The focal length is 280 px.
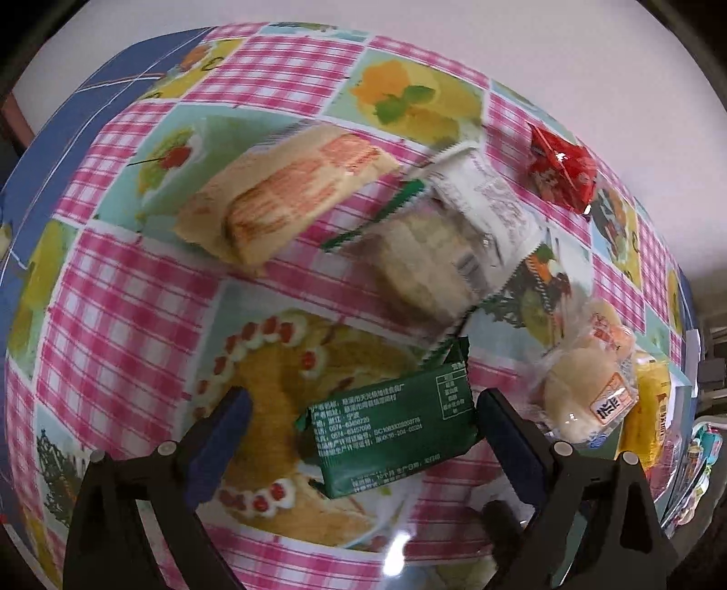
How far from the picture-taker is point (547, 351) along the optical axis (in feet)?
0.48

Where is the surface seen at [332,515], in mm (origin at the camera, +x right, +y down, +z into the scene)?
(-14, 99, 108)

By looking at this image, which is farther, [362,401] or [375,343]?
[375,343]

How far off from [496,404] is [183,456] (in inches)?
4.25

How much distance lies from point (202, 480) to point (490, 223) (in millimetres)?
173

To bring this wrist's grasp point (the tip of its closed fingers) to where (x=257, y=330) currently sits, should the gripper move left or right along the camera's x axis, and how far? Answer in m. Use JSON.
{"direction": "left", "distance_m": 0.048}

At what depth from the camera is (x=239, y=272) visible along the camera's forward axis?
12.5cm

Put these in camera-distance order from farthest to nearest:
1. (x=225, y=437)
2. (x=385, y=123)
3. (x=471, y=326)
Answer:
(x=385, y=123) > (x=471, y=326) > (x=225, y=437)

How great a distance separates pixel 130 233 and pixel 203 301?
0.236ft

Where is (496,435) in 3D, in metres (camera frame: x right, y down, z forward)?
(0.051, 0.047, 0.089)

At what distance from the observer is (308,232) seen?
13.6 centimetres

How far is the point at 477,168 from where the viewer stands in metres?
0.14

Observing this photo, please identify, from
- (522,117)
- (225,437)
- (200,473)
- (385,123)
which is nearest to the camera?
(200,473)

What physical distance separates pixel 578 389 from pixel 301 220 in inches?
6.07

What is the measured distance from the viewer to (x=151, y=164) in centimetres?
12.6

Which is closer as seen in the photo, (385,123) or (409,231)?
(409,231)

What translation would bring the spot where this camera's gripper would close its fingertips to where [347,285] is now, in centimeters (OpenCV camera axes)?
(-0.7, -4.7, 0.3)

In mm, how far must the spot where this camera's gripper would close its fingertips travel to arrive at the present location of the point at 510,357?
86

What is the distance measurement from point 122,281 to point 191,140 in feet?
0.34

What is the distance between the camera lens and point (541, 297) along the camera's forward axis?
0.509ft

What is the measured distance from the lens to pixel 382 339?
0.13 meters

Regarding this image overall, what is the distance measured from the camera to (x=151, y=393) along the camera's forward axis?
0.340 ft

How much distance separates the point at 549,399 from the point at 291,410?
0.14 meters

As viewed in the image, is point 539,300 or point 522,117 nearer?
point 539,300

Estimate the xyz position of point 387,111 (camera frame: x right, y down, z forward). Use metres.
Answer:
(0.018, -0.146, 0.165)

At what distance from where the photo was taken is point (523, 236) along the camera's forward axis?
14.8 cm

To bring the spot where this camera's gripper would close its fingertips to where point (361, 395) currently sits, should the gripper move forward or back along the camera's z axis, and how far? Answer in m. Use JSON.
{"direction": "back", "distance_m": 0.031}
